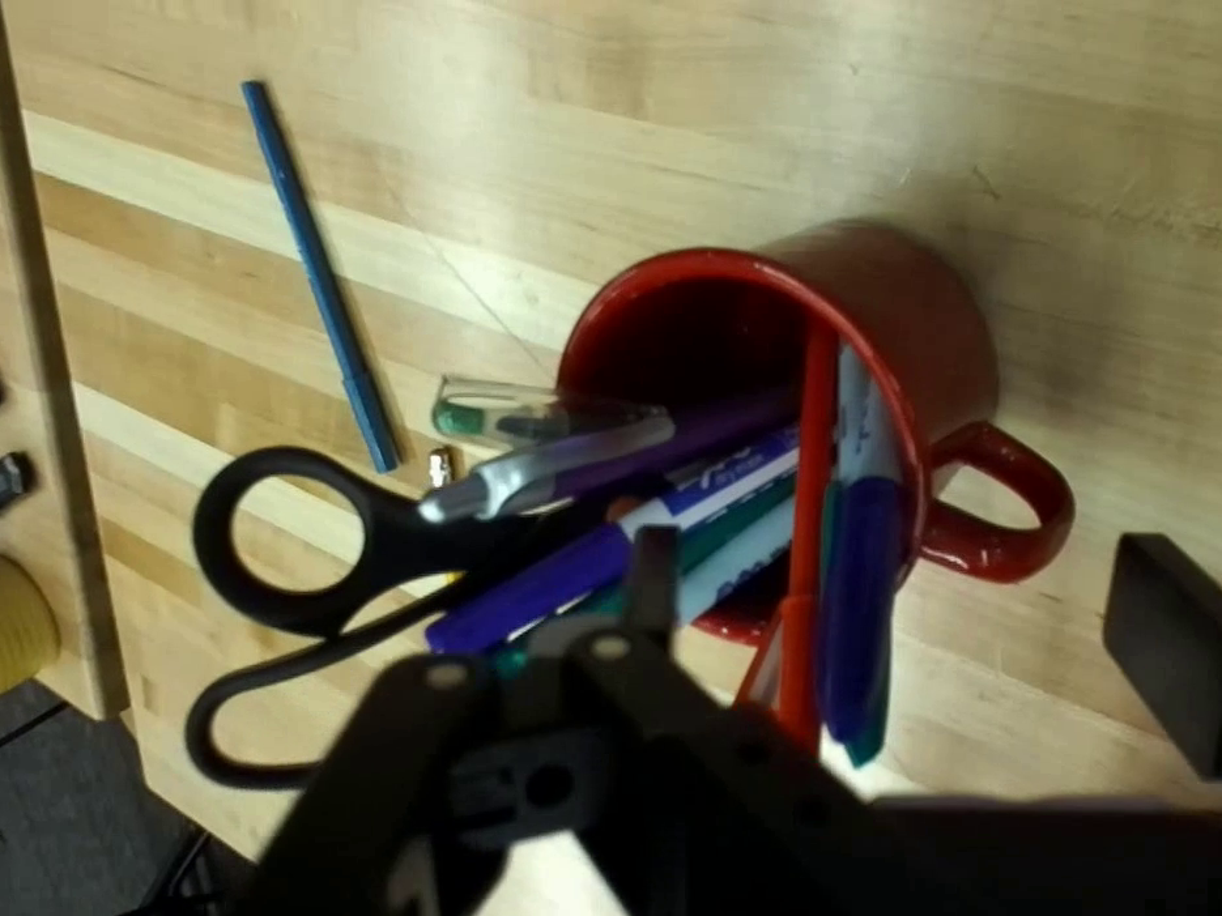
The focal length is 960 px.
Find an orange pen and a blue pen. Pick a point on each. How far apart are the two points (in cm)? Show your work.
Orange pen: pixel (799, 609), depth: about 18.8 cm
Blue pen: pixel (276, 154), depth: about 35.1 cm
Offset across the image: about 22.9 cm
Depth offset = 35.1 - 18.8 = 16.3 cm
Total distance = sqrt(offset across the image^2 + depth offset^2) = sqrt(22.9^2 + 16.3^2) = 28.1 cm
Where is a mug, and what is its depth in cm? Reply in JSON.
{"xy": [689, 335], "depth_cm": 24.2}
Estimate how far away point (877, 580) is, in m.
0.174
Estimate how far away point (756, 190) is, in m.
0.269
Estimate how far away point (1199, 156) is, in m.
0.215
